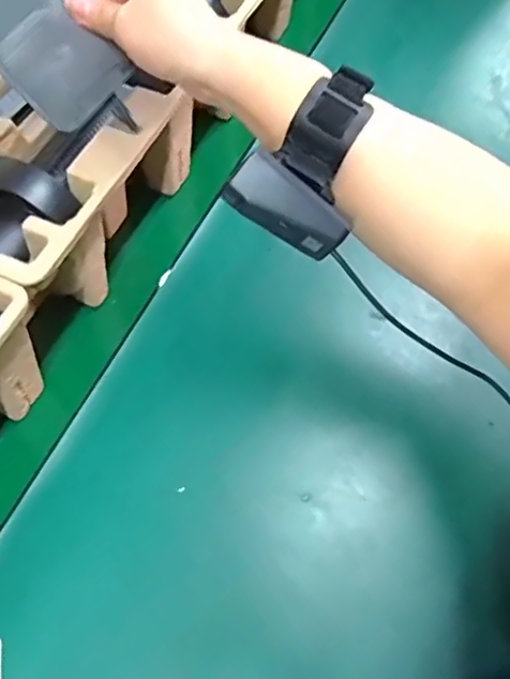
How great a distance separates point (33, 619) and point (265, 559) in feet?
0.526

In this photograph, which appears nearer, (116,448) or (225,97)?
(225,97)

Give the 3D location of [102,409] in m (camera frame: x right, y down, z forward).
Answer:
(-0.111, 0.051, 0.459)

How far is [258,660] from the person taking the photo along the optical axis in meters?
0.423

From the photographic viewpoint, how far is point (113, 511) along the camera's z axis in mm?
441

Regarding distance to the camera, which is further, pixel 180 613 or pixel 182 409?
pixel 182 409

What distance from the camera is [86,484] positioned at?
17.28 inches

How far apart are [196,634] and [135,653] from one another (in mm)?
43

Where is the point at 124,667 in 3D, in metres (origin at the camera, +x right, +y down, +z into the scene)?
(-0.082, 0.208, 0.395)

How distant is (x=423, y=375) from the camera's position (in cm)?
46.2

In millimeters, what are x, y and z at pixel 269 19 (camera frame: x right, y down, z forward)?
(14, -310, 626)

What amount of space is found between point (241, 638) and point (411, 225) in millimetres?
291

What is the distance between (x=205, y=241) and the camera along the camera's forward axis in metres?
0.479

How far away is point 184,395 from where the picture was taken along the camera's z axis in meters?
0.478

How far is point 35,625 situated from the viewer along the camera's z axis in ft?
1.257

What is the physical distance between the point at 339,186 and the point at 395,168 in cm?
3.7

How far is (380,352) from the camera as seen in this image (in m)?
0.471

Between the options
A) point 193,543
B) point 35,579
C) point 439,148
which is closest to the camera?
point 439,148

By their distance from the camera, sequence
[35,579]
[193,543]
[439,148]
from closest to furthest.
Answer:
[439,148] → [35,579] → [193,543]

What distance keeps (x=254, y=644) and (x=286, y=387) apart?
0.593ft

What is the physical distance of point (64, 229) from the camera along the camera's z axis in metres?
0.385

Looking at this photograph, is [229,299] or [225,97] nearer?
[225,97]

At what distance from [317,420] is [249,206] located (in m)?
0.190
